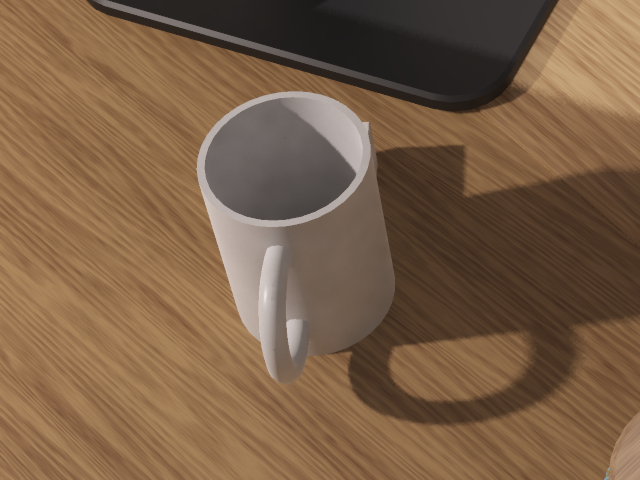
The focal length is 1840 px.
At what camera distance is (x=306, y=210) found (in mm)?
757

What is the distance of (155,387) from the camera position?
732 mm

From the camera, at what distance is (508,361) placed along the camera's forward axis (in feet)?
2.349

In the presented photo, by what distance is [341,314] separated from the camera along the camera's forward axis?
2.339ft

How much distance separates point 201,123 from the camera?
32.07 inches

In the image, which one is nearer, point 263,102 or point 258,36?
point 263,102

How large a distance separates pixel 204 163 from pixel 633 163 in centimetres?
19.0

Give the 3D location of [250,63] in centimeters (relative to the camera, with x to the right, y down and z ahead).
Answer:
(-3.1, -8.0, 83.3)

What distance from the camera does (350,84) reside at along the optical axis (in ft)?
2.663

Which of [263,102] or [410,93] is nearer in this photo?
[263,102]

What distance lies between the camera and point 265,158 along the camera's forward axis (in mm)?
727

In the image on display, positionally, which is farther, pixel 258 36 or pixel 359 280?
pixel 258 36

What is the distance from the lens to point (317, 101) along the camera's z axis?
2.296 feet

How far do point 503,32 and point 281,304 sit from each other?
207 mm

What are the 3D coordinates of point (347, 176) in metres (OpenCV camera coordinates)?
(0.011, -0.025, 0.729)

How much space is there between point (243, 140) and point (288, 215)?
0.056 meters

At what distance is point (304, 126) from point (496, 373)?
0.122 metres

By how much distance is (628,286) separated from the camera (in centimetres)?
72.9

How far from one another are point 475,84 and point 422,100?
0.078 ft

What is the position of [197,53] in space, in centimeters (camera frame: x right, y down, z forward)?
(-5.6, -8.5, 84.1)

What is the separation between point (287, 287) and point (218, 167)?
54 millimetres
